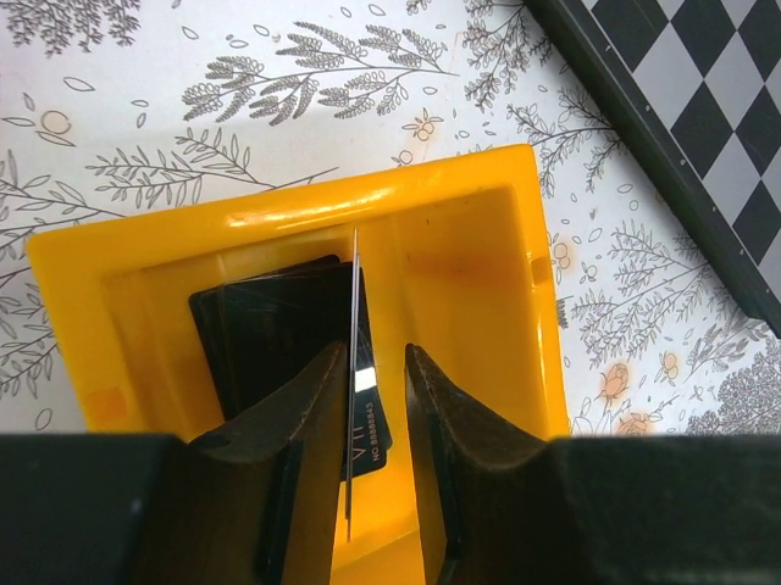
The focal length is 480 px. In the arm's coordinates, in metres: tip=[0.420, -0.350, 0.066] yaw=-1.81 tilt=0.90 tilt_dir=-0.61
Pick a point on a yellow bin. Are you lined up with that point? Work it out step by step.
Yellow bin: at (454, 244)
Spot straight below the gripper: (326, 334)
Error right in the picture: about 0.027 m
Error up in the picture: about 0.035 m
Picture right, in the arm's axes = (cos(yaw), sin(yaw)) = (cos(-1.81), sin(-1.81)) = (-0.237, -0.972)
Picture up, in the arm's axes = (-sin(yaw), cos(yaw)) = (0.972, -0.237)
Move = error right * picture right + error up * picture up = 0.027 * (-0.237, -0.972) + 0.035 * (0.972, -0.237) = (0.028, -0.035) m
Goal = tip + move = (0.420, -0.350) + (0.028, -0.035) = (0.448, -0.385) m
Length of the move = sqrt(0.028^2 + (-0.035)^2) = 0.045 m
Lined up (within 0.02 m)? 0.045 >= 0.02, so no
